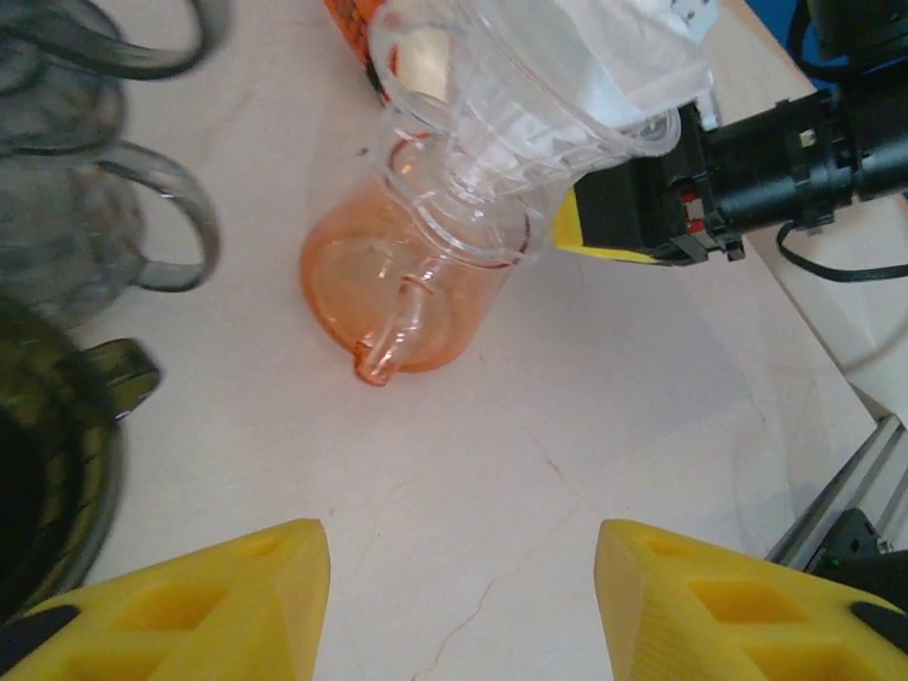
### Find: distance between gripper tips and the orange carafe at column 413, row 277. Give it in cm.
Around 16.0 centimeters

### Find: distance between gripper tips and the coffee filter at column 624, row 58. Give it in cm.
Around 15.4 centimeters

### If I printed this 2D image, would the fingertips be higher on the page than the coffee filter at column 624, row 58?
No

